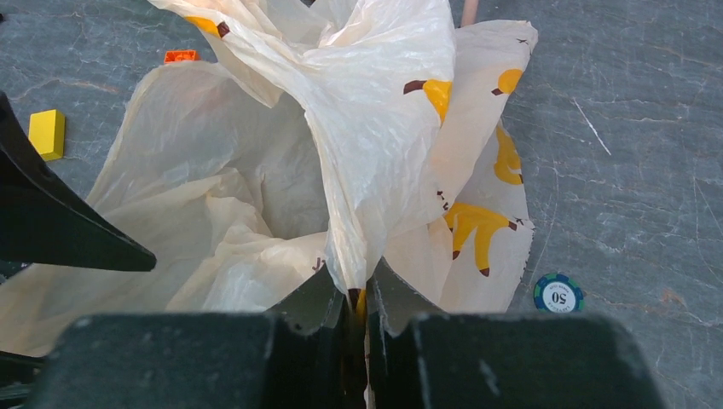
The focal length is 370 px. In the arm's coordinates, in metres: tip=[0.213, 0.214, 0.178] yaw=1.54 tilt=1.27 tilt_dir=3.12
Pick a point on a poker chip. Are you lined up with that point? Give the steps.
Poker chip: at (558, 293)
Where the gripper would land if it went straight down: (356, 248)
Offset right in the picture ≈ 0.161 m
Offset up in the picture ≈ 0.007 m (measured in the arm's xy plane; from this camera angle, the point appears below the landing spot)
Picture right, in the arm's axes = (cos(yaw), sin(yaw)) = (cos(1.54), sin(1.54)) = (0.031, 1.000)
Picture up, in the arm's axes = (-sin(yaw), cos(yaw)) = (-1.000, 0.031)
Move = offset right × picture right + offset up × picture up = 0.161 × (0.031, 1.000) + 0.007 × (-1.000, 0.031) = (-0.002, 0.161) m
Target = tip + move = (0.213, 0.214) + (-0.002, 0.161) = (0.211, 0.375) m
Distance to move = √((-0.002)² + 0.161²) = 0.161 m
Lined up (within 0.02 m)? 0.161 ≥ 0.02, so no
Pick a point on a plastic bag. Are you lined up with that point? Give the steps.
Plastic bag: at (285, 169)
Where the gripper would land if it went straight down: (356, 248)
Offset right in the picture ≈ -0.071 m
Offset up in the picture ≈ 0.117 m
Picture right, in the arm's axes = (cos(yaw), sin(yaw)) = (cos(1.54), sin(1.54)) = (0.031, 1.000)
Picture up, in the arm's axes = (-sin(yaw), cos(yaw)) = (-1.000, 0.031)
Move = offset right × picture right + offset up × picture up = -0.071 × (0.031, 1.000) + 0.117 × (-1.000, 0.031) = (-0.119, -0.067) m
Target = tip + move = (0.213, 0.214) + (-0.119, -0.067) = (0.094, 0.147) m
Distance to move = √((-0.119)² + (-0.067)²) = 0.137 m
Lined up (within 0.02 m)? 0.137 ≥ 0.02, so no
